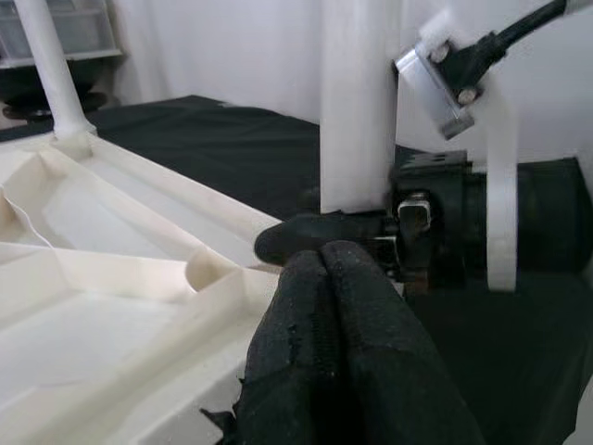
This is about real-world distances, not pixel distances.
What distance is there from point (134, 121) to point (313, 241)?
0.77 meters

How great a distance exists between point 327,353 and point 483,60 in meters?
0.12

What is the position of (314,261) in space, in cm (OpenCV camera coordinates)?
(0.4, 0.9, 8.6)

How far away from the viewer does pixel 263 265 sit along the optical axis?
21.1cm

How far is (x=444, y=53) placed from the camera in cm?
13.7

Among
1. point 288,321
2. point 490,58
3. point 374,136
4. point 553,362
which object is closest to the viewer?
point 288,321

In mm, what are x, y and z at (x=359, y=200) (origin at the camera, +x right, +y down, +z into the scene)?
(28, -10, 178)

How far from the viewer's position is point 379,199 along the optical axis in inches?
6.90

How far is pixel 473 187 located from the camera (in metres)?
0.15

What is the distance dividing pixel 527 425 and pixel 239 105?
2.628ft

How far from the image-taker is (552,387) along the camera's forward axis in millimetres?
204

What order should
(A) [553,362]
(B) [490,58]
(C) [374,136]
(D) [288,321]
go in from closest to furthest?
1. (D) [288,321]
2. (B) [490,58]
3. (C) [374,136]
4. (A) [553,362]

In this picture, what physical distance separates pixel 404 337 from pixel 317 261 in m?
0.03

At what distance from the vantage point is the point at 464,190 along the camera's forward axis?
152 mm

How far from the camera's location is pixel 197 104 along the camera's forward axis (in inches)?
33.14

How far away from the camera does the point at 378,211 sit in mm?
176

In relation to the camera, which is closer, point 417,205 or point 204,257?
point 417,205

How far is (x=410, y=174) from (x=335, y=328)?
0.368 feet

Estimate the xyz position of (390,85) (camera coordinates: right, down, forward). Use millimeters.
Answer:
(39, -59, 162)

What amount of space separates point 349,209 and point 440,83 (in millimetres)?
67

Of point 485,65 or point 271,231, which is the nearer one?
point 485,65

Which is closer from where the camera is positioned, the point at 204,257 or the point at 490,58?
the point at 490,58

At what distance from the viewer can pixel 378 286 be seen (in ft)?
0.24
